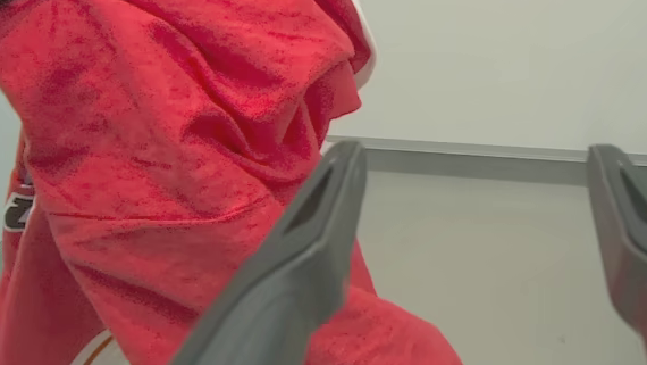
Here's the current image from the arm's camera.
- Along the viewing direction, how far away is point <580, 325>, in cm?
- 58.6 cm
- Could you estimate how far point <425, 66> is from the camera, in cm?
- 71.3 cm
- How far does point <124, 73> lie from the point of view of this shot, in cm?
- 15.9 cm
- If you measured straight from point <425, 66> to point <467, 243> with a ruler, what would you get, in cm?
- 23.9 cm
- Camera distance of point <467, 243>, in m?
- 0.721 m
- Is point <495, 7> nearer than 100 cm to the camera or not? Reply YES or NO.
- YES
